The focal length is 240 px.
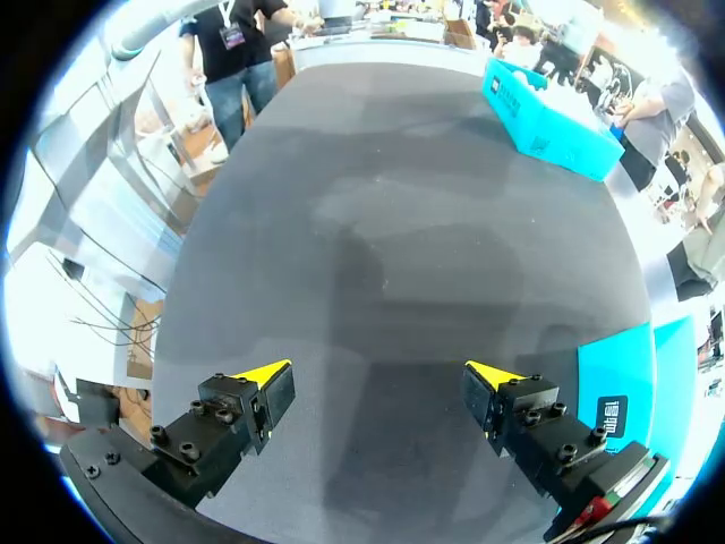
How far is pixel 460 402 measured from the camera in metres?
0.23

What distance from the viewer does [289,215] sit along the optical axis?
0.33m

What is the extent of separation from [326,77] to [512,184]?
0.68 m

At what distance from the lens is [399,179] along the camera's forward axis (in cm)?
35.8

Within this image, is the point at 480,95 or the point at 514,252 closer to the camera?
the point at 514,252

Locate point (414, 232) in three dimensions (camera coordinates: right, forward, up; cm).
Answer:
(4.8, 31.8, 6.2)

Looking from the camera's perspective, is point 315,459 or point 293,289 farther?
point 293,289

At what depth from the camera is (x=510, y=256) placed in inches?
12.02

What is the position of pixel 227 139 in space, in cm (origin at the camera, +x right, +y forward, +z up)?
(-83.1, 94.6, 76.0)

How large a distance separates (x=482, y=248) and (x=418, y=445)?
265 millimetres

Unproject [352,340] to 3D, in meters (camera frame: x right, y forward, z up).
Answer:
(-0.029, 0.262, -0.070)

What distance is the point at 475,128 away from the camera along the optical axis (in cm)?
43.5

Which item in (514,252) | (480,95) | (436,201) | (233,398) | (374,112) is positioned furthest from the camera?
(480,95)

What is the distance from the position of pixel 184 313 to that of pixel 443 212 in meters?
0.42

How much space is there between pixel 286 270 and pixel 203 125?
292.7 cm

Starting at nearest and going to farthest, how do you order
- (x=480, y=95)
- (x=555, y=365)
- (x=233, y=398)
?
(x=233, y=398), (x=555, y=365), (x=480, y=95)

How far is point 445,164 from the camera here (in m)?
0.38

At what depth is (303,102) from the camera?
19.11 inches

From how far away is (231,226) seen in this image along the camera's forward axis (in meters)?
0.33

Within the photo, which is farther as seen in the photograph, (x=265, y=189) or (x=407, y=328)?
(x=265, y=189)

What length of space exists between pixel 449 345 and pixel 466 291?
0.233 feet

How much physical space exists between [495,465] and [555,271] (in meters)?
0.29

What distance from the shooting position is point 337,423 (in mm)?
225
